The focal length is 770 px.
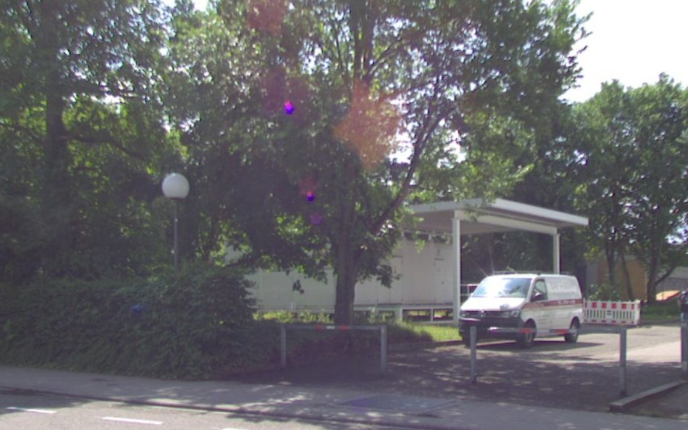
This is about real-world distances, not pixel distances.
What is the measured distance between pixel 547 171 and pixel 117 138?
89.1ft

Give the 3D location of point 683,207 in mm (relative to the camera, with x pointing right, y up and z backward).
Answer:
(18339, 367, -42285)

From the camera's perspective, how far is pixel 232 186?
17.8 meters

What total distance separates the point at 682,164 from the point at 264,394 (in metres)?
35.7

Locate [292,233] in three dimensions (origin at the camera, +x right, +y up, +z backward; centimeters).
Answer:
(-154, -54, -2290)

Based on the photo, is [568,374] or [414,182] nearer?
[568,374]

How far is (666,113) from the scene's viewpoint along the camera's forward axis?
4432cm

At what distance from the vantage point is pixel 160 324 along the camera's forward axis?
1463 cm

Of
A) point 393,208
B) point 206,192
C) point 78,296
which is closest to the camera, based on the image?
point 78,296

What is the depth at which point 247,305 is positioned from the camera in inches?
572

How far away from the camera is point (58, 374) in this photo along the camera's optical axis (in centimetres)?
1592

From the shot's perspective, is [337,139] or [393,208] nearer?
[337,139]

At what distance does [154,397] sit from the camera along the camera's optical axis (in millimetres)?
11784

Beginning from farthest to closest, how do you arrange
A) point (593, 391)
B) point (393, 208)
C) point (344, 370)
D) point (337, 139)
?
point (393, 208) > point (344, 370) > point (337, 139) > point (593, 391)

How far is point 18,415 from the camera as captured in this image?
33.5 feet

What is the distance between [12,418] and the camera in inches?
395

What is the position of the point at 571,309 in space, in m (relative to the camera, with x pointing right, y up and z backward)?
(6.41, -2.61, -21.82)

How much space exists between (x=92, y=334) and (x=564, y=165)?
31776 mm

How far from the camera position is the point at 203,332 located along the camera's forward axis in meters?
13.8

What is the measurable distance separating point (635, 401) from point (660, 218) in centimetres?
3477

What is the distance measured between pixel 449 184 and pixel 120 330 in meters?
8.65

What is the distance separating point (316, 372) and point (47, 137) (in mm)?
11234

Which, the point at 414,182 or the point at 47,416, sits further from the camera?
the point at 414,182
